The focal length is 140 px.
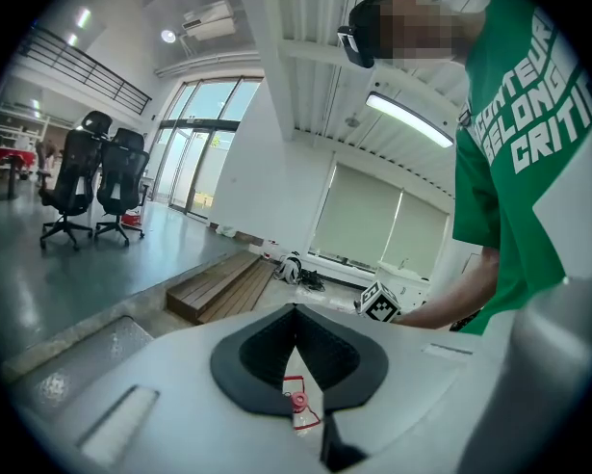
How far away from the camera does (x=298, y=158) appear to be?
2.841 meters

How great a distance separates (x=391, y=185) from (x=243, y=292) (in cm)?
368.6

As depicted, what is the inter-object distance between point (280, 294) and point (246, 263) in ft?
2.296

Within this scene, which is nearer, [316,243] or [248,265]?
[248,265]

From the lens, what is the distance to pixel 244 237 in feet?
9.902

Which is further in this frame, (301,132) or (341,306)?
(301,132)

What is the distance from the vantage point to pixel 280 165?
2.874 metres

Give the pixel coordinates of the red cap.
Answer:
[297,400]

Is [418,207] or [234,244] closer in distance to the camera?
[234,244]

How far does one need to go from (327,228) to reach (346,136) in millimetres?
1945

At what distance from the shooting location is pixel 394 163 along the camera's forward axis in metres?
2.666

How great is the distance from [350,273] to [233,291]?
2.448 meters

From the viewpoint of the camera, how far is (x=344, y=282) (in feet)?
9.965

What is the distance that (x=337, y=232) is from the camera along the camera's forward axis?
10.327ft

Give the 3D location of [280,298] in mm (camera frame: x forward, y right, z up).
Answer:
(1863, -205, -822)

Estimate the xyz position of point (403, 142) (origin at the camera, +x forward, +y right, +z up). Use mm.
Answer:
(1875, 1846, 1612)

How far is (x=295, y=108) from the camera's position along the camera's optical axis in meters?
2.011

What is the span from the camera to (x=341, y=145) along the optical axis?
2.701m
